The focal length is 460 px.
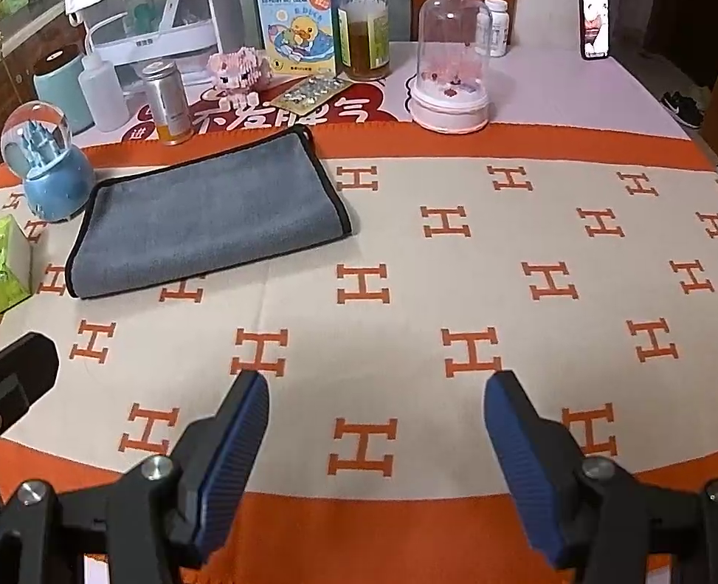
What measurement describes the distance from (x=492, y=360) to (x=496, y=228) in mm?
152

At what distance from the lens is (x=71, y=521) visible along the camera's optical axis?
0.227ft

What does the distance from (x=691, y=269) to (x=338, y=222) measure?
1.261ft

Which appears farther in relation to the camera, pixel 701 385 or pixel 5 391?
pixel 701 385

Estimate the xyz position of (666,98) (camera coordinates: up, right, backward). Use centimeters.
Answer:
(104.9, 171.2, -191.0)

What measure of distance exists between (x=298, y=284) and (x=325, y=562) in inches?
9.53

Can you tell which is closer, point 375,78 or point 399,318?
point 399,318

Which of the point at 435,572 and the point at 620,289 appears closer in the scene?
the point at 435,572

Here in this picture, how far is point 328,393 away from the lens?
347 millimetres

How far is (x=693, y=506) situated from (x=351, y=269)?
0.37 meters

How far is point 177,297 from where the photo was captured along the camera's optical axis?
1.340 feet

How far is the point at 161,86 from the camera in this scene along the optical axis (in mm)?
502

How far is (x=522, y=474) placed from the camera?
93 millimetres

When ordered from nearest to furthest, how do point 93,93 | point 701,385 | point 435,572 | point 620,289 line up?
point 435,572, point 701,385, point 620,289, point 93,93

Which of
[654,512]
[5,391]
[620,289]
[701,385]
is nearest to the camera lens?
[654,512]

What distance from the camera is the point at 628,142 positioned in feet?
1.74

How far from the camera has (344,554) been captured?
0.889ft

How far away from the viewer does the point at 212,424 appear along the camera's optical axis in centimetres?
10.0

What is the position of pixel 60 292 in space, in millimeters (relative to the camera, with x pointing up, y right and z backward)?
(-6, -329, -420)

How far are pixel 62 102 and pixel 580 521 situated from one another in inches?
31.79

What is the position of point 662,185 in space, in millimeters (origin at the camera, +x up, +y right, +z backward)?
(131, 390, -474)

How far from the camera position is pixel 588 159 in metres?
0.51

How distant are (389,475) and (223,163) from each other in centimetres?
39.9
